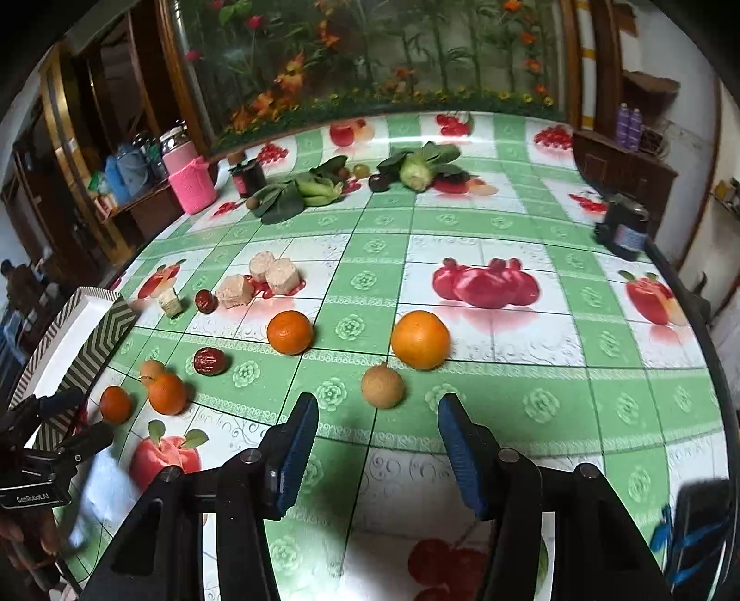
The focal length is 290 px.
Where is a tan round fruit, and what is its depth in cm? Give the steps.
Location: (383, 386)
Opposite edges: (366, 370), (399, 403)
Apparent size = √((399 - 366)² + (403 - 370)²) = 47 px
Physical size ≈ 2.6 cm
Distance from the camera = focal length · physical size / apparent size = 290 · 2.6 / 47 = 16.0 cm
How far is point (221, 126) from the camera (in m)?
1.044
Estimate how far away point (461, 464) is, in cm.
8.1
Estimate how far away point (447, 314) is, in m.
0.197
